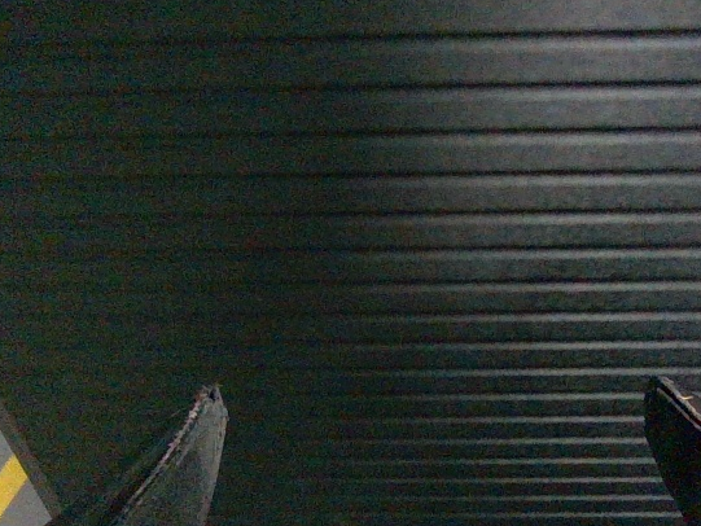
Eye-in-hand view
[request] How far away from the viewer does point <109, 337> sit, in centimetres? No need to be exact.
[reply] 33 centimeters
[request] For point <651, 399> and point <521, 439>, which is farther from the camera?
[reply] Point <521, 439>
[request] How far is point <437, 364> from me, looking through this camera, in centimetres? No need to be exact.
[reply] 33 centimeters
[request] What's the z-distance of point <433, 100> from the camera, in centimetres? No need to be exact.
[reply] 25 centimeters
[request] What's the straight distance from point <651, 399> over to point <254, 359>, in centimetres? No need to be exact.
[reply] 27 centimeters
[request] Say the depth of point <254, 359>. Measure in centimetres. No need to be exact.
[reply] 33 centimeters
[request] Let me check the distance from point <437, 364> to point <521, 439>. Measure in centimetres. No need to be exact.
[reply] 9 centimeters
[request] Please verify whether the lens is less than 20 centimeters from point <287, 463>. Write 1 for yes and 0 for no.
[reply] 0
